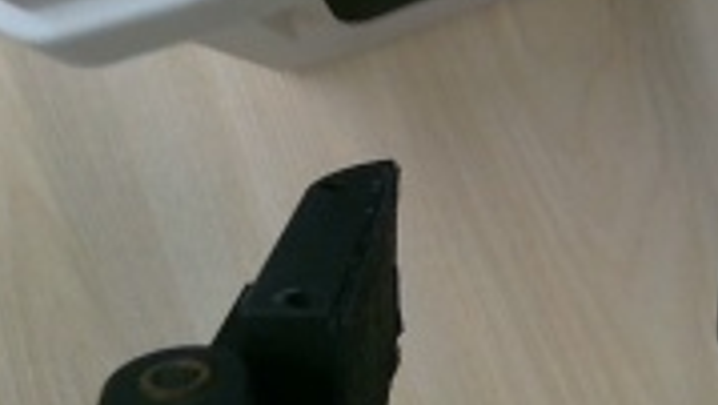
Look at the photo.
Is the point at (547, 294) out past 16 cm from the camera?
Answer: Yes.
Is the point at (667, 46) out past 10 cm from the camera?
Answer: Yes.
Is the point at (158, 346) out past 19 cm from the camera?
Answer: Yes.
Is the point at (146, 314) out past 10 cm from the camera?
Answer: Yes.
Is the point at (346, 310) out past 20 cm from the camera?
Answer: No.
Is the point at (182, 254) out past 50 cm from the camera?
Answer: No.
